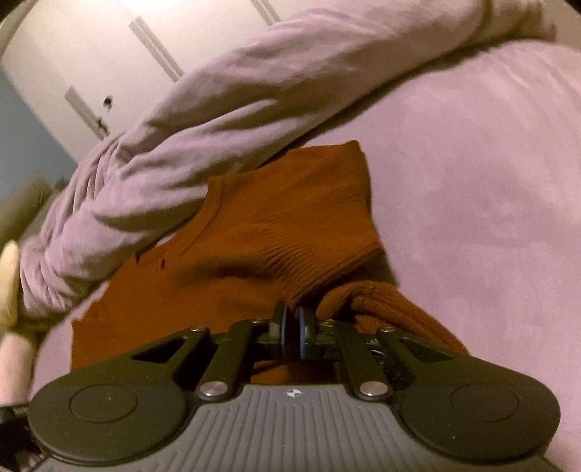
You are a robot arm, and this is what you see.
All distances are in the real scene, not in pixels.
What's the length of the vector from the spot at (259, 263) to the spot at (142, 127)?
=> 35.9cm
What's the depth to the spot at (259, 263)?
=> 15.4cm
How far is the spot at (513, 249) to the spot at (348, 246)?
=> 9.3cm
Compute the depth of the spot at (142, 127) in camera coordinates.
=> 35.3cm
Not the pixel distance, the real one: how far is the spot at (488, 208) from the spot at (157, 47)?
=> 221.9cm
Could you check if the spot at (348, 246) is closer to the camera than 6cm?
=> no
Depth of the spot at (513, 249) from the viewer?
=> 11.1cm
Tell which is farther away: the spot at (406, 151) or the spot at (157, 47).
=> the spot at (157, 47)
